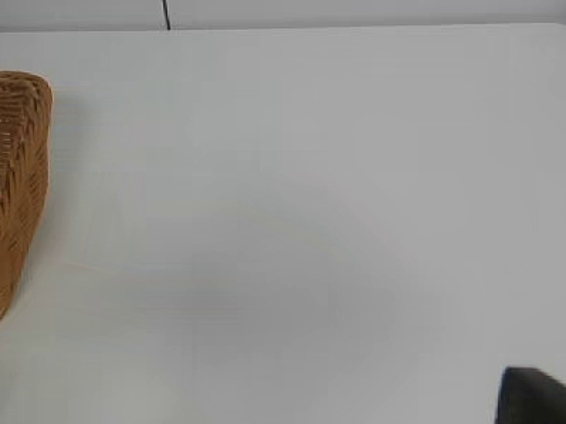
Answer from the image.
which nearer point [70, 376] vs point [565, 47]	point [70, 376]
which farther point [355, 257] vs point [346, 7]	point [346, 7]
closer to camera (point [484, 314] vs point [250, 81])	point [484, 314]
point [453, 206] / point [346, 7] distance (centimeters)	26.1
camera depth of point [453, 206] (centimeters)	50.0
